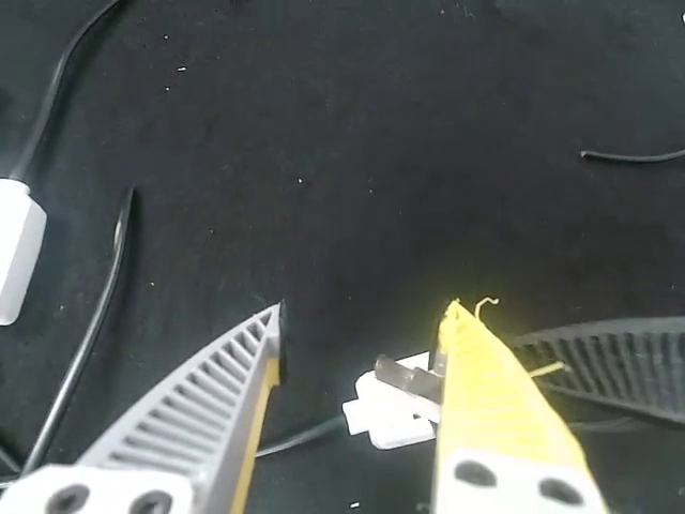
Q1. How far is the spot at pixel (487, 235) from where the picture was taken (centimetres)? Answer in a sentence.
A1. The camera sees the spot at pixel (487, 235) at a depth of 22.0 cm.

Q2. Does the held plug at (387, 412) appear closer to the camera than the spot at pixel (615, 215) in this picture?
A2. Yes

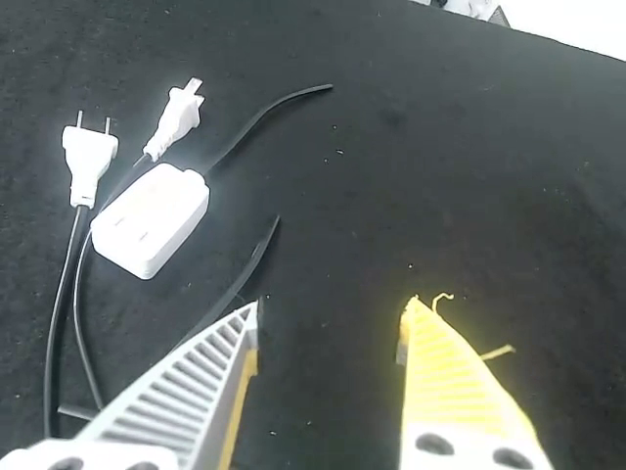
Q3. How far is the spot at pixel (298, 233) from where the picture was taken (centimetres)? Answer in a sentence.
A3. The camera sees the spot at pixel (298, 233) at a depth of 22.7 cm.

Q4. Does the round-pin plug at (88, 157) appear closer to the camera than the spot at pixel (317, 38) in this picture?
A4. Yes

